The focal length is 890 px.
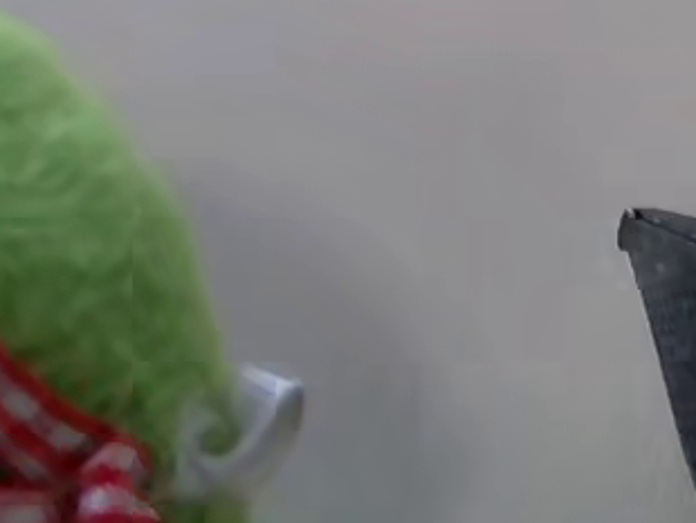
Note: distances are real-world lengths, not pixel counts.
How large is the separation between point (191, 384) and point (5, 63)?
3.4 centimetres

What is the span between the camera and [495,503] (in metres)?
0.111

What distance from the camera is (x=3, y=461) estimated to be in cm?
6.6

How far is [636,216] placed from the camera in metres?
0.102

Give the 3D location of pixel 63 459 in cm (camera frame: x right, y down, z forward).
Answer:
(-2.2, 1.5, 6.8)

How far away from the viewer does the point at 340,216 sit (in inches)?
5.33

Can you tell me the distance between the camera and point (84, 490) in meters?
0.067

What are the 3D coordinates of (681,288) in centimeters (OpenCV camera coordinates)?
(3.2, 0.2, 9.0)

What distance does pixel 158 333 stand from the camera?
0.076 meters

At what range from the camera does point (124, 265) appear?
0.246 ft

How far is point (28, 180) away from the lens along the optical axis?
73mm

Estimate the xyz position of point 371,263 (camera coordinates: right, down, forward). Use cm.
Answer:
(0.3, 0.0, 13.1)

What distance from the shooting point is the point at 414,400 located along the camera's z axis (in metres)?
0.120
